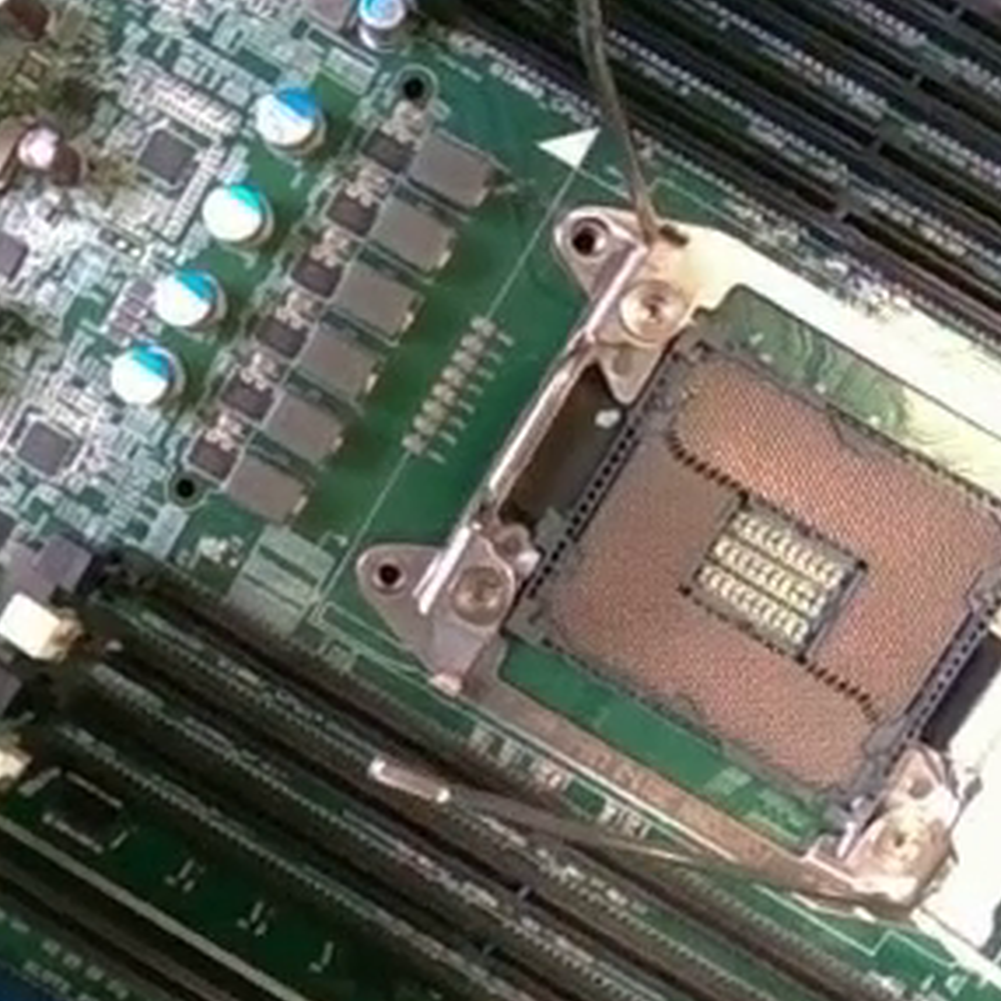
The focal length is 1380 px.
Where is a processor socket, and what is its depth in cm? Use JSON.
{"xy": [782, 579], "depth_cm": 19.9}
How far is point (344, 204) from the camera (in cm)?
19.9
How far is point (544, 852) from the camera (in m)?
0.205
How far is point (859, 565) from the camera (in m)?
0.196
